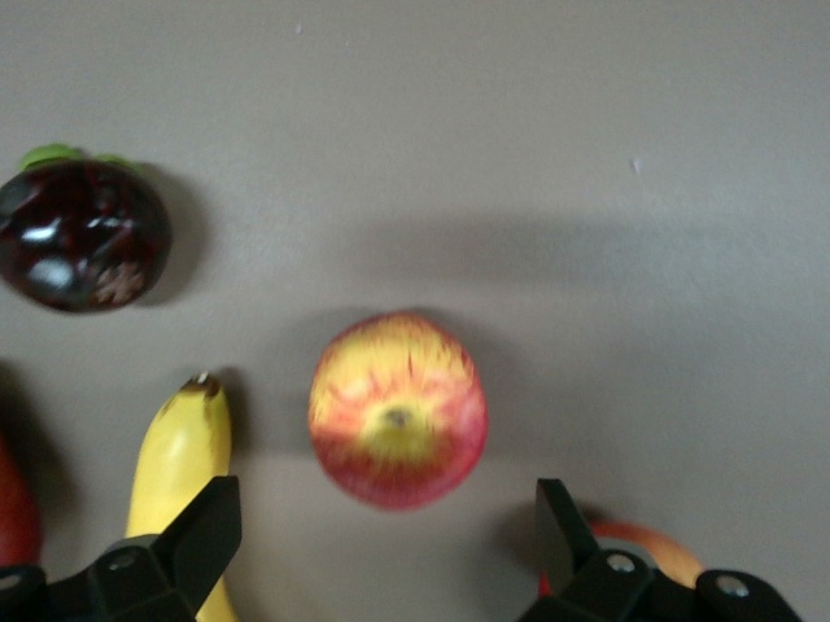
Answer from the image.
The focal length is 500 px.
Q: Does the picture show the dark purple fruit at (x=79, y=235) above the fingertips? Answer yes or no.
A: Yes
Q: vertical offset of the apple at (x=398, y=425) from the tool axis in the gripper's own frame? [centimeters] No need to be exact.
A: Up by 2 cm
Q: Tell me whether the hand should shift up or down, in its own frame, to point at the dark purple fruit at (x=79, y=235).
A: Up
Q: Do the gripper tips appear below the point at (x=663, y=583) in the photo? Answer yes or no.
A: No
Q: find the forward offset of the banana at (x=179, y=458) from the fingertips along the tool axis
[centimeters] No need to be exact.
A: ~4 cm
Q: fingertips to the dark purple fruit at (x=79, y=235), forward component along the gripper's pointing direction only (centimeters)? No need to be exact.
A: ~2 cm
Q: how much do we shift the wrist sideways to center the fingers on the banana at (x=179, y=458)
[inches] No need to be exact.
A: Left by 3 in
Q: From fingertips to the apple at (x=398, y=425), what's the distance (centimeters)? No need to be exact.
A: ~3 cm
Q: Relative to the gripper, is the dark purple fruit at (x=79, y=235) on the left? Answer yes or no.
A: Yes
